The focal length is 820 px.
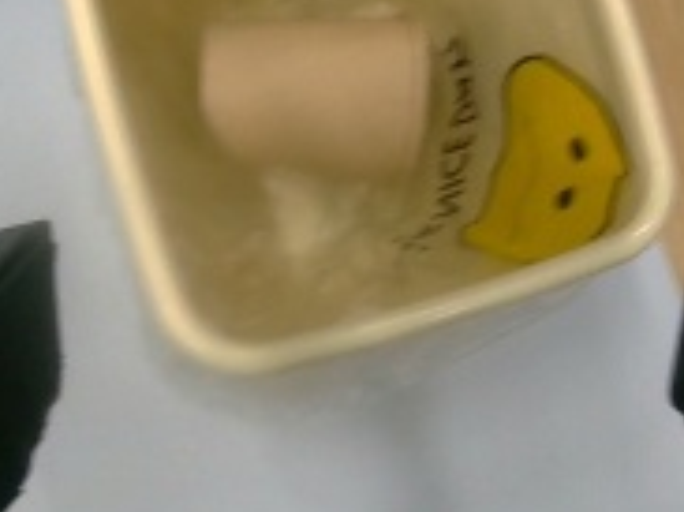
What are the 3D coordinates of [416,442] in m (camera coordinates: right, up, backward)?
(0.033, -0.084, -0.374)

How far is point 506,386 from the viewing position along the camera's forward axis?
387 millimetres

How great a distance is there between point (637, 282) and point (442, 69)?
0.479ft

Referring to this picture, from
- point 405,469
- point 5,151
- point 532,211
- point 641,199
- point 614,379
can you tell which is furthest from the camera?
point 614,379

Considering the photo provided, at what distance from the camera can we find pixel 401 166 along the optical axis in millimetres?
312

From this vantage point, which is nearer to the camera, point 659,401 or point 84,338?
point 84,338

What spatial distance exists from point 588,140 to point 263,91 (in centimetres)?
11.4

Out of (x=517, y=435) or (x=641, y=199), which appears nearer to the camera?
(x=641, y=199)

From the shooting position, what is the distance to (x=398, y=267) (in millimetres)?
352

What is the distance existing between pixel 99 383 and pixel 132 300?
38 mm

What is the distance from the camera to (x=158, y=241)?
0.209 metres

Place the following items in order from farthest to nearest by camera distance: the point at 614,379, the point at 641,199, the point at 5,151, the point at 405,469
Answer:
the point at 614,379 > the point at 405,469 > the point at 5,151 > the point at 641,199

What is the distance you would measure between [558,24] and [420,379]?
0.569 ft

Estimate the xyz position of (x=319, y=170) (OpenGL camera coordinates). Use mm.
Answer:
(-9, 33, -315)

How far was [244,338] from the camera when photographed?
0.221 metres

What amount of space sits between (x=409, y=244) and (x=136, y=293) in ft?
0.393

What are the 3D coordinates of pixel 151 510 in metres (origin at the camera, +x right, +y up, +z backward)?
(-0.081, -0.108, -0.343)

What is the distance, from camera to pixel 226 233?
34.8 cm

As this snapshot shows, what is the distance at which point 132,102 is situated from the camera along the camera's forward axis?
9.02 inches

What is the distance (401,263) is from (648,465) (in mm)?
162

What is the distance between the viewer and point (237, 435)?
1.164ft

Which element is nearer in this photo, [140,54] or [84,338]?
[140,54]

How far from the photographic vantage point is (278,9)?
0.357 meters
